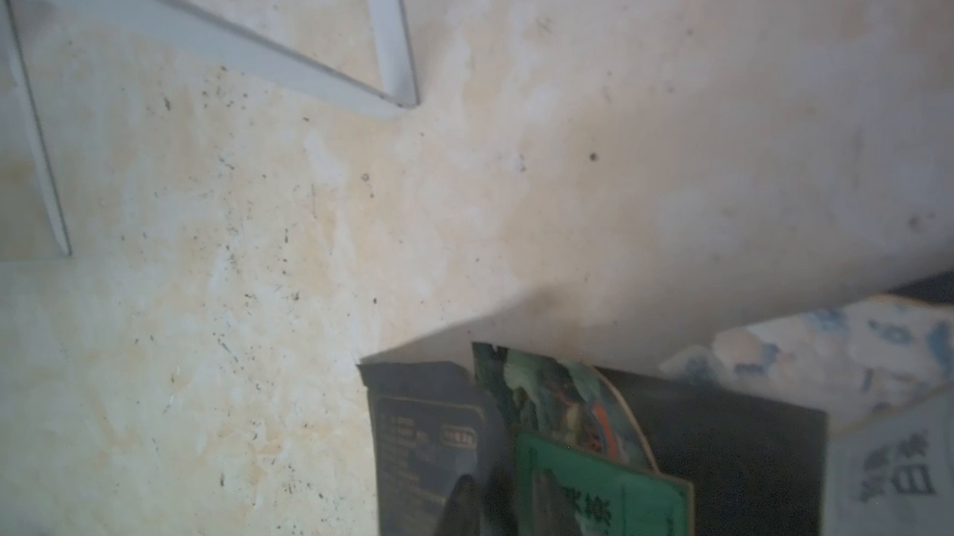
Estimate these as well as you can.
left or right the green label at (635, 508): right
